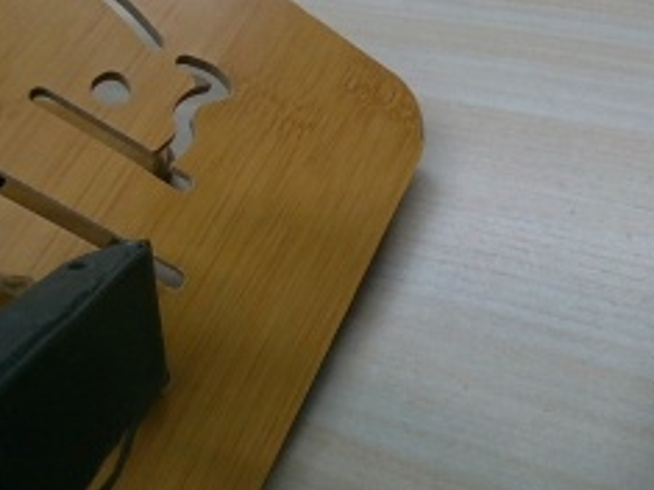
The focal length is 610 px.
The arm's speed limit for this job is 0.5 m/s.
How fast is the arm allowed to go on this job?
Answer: The arm is allowed to go up to 0.5 m/s.
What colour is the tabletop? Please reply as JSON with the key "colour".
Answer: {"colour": "pale beige-grey"}
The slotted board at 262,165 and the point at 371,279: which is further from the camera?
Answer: the point at 371,279
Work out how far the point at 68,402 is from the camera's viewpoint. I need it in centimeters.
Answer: 6.5 centimeters
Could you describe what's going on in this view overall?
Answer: A brown wood-grained board with slots, a round hole and curved cut-outs rests on a pale wood-grained surface. A dark, angular object reaches in from the lower left, in front of the board. The picture is slightly blurry and dimly lit.
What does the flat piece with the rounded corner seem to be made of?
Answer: It seems to be made of bamboo or a similar wood.
